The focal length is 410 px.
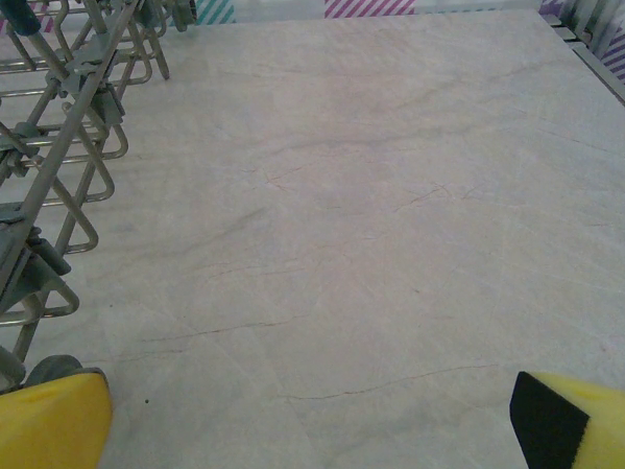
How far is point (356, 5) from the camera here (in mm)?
399

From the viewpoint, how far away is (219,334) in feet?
0.58

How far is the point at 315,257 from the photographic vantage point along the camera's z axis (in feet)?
0.66

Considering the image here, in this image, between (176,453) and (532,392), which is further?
(176,453)

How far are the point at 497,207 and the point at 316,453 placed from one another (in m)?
0.15

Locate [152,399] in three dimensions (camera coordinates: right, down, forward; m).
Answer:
(-0.063, 0.065, 0.158)

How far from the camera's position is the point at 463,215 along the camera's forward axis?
218mm

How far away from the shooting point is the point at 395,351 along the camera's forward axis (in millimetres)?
169

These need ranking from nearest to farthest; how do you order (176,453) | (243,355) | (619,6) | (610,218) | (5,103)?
(176,453)
(243,355)
(610,218)
(5,103)
(619,6)

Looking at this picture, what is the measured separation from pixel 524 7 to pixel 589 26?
61 mm

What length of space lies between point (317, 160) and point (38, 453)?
205 mm

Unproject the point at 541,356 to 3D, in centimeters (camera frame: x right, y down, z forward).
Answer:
(9.3, 5.0, 16.7)

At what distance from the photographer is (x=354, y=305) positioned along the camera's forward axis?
184 millimetres

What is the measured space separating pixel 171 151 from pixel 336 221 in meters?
0.12

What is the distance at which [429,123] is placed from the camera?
0.27m

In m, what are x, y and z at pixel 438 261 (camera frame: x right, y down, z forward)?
(0.061, 0.013, 0.198)

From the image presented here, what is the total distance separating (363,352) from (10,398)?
0.405ft

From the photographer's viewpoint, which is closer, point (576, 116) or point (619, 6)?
point (576, 116)

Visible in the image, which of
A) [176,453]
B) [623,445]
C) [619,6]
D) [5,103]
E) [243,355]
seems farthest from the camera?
[619,6]

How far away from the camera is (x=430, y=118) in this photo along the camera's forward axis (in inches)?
10.83

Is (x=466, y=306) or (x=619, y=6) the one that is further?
(x=619, y=6)

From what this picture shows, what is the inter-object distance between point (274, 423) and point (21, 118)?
283mm

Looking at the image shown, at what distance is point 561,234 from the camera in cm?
20.8
